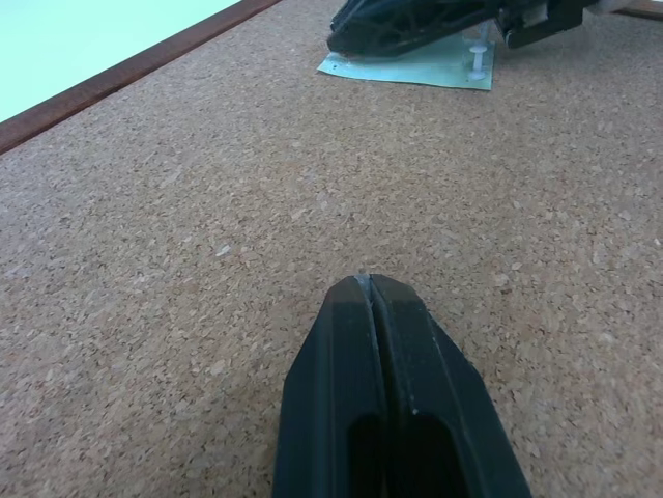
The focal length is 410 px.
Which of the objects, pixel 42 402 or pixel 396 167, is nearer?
pixel 42 402

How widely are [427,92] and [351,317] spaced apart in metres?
0.121

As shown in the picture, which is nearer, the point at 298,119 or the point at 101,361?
the point at 101,361

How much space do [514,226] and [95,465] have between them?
0.390 feet

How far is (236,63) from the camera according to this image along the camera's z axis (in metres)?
0.192

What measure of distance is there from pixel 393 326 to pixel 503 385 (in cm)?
3.3

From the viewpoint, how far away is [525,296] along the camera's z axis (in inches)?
4.08

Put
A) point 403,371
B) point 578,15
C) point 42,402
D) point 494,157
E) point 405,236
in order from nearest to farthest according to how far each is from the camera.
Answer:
point 403,371 < point 42,402 < point 405,236 < point 494,157 < point 578,15

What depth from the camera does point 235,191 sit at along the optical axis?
0.134m

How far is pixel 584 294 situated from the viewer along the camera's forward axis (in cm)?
10.3

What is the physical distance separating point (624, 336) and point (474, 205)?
51 mm

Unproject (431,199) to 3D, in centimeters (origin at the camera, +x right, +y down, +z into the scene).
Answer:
(3.1, -1.6, 12.7)

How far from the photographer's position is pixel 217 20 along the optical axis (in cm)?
22.3

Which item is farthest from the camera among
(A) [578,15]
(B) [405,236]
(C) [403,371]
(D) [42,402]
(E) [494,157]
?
(A) [578,15]

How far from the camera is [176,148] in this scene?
150 mm

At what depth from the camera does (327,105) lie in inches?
6.46

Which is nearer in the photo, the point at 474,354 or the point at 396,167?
the point at 474,354

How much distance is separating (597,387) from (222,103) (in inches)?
6.31

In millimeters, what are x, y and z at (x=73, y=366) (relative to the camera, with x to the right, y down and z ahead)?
(-62, 27, 97)

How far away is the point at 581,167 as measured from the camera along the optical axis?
0.134m

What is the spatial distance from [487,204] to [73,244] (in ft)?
0.414

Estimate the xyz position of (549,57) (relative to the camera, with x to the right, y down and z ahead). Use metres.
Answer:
(0.097, -0.088, 0.182)

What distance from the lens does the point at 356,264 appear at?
0.369ft
